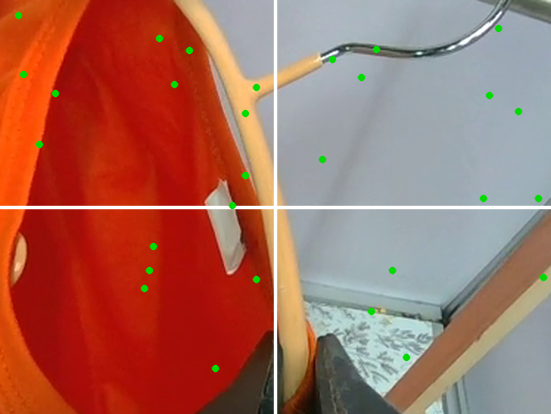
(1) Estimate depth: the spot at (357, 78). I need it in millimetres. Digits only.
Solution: 558
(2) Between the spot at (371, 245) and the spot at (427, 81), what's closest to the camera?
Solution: spot at (427, 81)
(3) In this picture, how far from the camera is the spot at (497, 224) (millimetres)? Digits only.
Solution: 701
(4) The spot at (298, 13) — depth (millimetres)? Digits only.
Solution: 514
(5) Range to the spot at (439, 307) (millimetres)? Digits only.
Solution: 823
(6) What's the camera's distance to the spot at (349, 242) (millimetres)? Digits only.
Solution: 734
